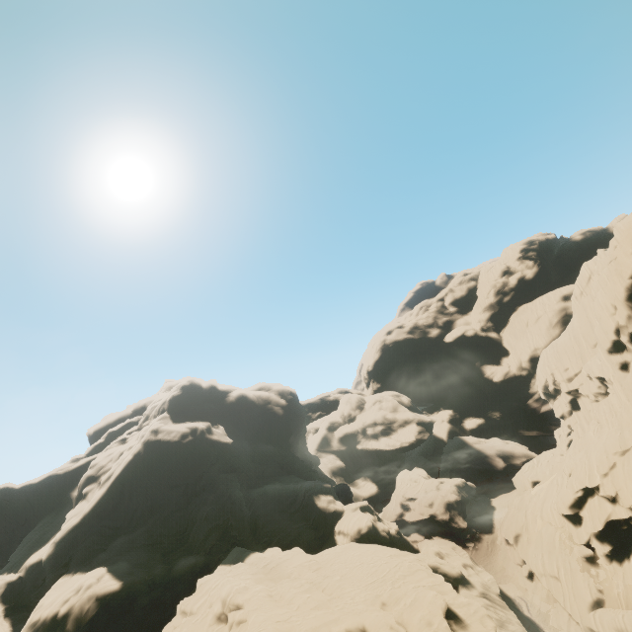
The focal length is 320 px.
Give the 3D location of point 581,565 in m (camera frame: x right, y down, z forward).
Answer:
(28.87, 27.15, 34.41)

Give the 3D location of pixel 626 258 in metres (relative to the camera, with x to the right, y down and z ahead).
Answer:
(35.26, -6.56, 35.88)

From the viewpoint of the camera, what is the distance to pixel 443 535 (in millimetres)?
53031

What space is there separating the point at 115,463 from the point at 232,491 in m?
19.0

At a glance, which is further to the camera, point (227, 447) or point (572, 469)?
point (227, 447)

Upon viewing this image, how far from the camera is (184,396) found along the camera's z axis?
6334 cm

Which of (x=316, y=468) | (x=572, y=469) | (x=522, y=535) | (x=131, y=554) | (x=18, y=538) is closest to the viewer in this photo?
(x=131, y=554)

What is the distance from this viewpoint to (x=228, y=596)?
87.7ft

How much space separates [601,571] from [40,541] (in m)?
68.3

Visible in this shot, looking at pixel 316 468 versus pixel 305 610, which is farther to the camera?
pixel 316 468

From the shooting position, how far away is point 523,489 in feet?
179

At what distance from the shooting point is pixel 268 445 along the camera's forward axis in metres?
62.5

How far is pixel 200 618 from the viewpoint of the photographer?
2628 cm

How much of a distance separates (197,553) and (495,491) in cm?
5934

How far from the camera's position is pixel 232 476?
5084cm

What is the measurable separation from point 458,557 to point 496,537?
14.5m

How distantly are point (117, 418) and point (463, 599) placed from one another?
238 feet

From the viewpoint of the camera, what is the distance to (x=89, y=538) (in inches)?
1558

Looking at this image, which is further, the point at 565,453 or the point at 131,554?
the point at 565,453

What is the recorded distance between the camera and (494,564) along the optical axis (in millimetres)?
45281

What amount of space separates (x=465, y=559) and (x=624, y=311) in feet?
118

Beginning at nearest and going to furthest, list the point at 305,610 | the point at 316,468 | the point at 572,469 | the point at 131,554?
the point at 305,610, the point at 131,554, the point at 572,469, the point at 316,468

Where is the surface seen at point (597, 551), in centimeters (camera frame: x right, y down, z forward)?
(3025, 2527, 3391)
